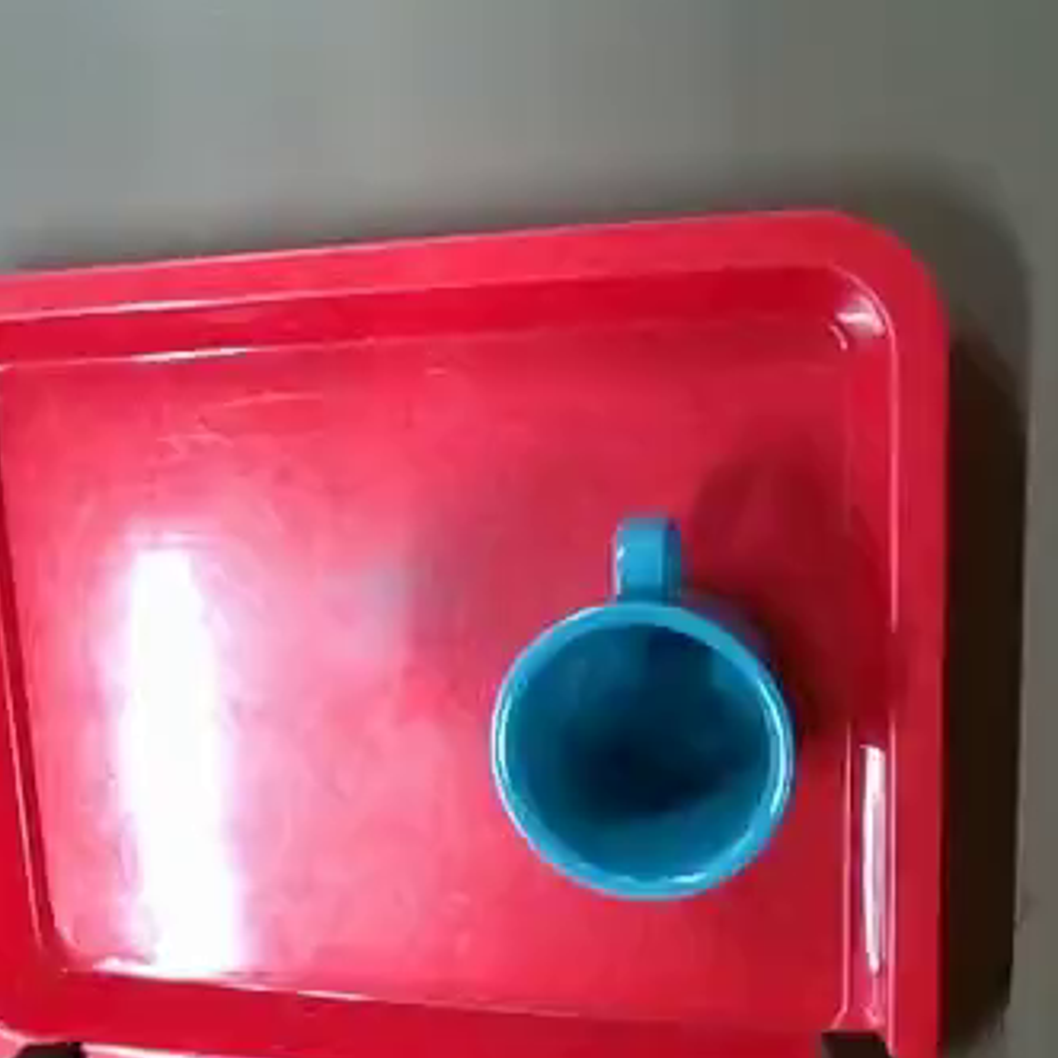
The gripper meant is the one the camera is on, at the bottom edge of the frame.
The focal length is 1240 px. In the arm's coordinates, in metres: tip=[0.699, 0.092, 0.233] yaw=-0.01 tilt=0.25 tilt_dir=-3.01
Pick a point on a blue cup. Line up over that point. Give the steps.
Blue cup: at (637, 746)
Spot straight below the gripper: (690, 687)
Gap right in the image ≈ -0.016 m
Gap up in the image ≈ -0.019 m
Image right, in the arm's axes = (cos(yaw), sin(yaw)) = (cos(-0.01), sin(-0.01)) = (1.000, -0.010)
Image up, in the arm's axes = (-sin(yaw), cos(yaw)) = (0.010, 1.000)
Move = gap right × image right + gap up × image up = -0.016 × (1.000, -0.010) + (-0.019) × (0.010, 1.000) = (-0.016, -0.019) m
Target = tip + move = (0.699, 0.092) + (-0.016, -0.019) = (0.683, 0.073) m
Length of the move = √((-0.016)² + (-0.019)²) = 0.025 m
Already lined up (within 0.02 m)? 0.025 ≥ 0.02, so no
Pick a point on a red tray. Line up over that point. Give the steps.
Red tray: at (244, 704)
Spot straight below the gripper: (690, 687)
Gap right in the image ≈ -0.149 m
Gap up in the image ≈ -0.014 m
Image right, in the arm's axes = (cos(yaw), sin(yaw)) = (cos(-0.01), sin(-0.01)) = (1.000, -0.010)
Image up, in the arm's axes = (-sin(yaw), cos(yaw)) = (0.010, 1.000)
Move = gap right × image right + gap up × image up = -0.149 × (1.000, -0.010) + (-0.014) × (0.010, 1.000) = (-0.149, -0.013) m
Target = tip + move = (0.699, 0.092) + (-0.149, -0.013) = (0.550, 0.079) m
Length of the move = √((-0.149)² + (-0.013)²) = 0.150 m
Already lined up (within 0.02 m)? 0.150 ≥ 0.02, so no
